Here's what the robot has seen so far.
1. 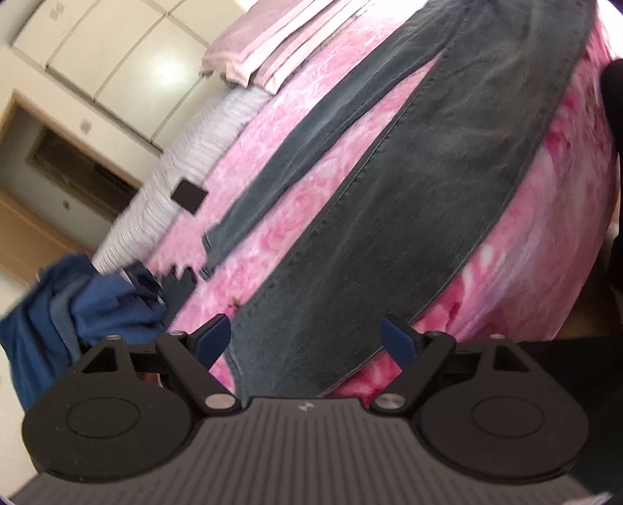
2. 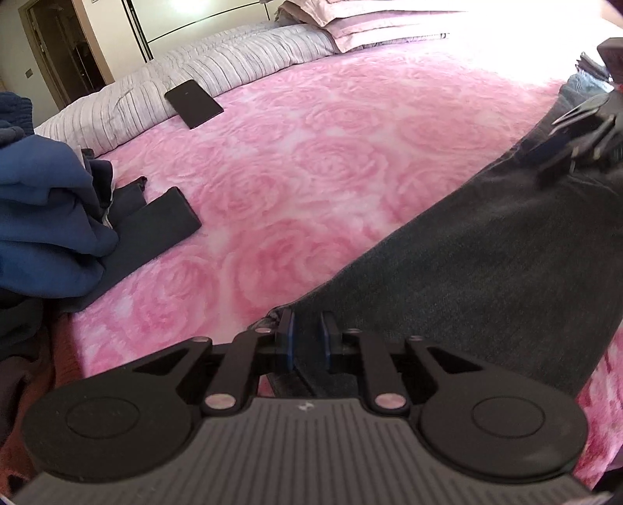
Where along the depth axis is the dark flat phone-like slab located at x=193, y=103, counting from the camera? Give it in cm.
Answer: Approx. 50.9 cm.
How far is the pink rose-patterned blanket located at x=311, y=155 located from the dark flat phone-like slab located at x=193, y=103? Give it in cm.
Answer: Approx. 36.2 cm.
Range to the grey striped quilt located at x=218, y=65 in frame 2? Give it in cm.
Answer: Approx. 54.7 cm.
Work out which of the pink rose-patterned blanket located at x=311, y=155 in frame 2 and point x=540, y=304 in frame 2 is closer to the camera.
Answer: Point x=540, y=304 in frame 2.
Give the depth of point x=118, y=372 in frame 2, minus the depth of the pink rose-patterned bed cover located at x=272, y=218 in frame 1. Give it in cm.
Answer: -35.3 cm.
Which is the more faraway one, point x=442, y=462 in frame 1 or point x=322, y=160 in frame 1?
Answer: Point x=322, y=160 in frame 1.
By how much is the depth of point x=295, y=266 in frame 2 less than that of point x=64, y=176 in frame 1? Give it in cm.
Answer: 197.8 cm.
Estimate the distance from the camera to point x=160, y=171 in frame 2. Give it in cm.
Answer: Approx. 39.1 cm.
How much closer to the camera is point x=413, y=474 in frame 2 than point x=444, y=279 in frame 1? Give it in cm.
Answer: 14.2 cm.
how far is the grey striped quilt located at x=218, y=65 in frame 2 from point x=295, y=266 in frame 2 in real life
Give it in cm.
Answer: Approx. 58.7 cm.
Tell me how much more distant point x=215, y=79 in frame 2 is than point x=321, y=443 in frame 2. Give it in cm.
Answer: Approx. 50.1 cm.
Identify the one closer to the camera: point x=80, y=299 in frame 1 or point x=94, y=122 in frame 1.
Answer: Point x=80, y=299 in frame 1.
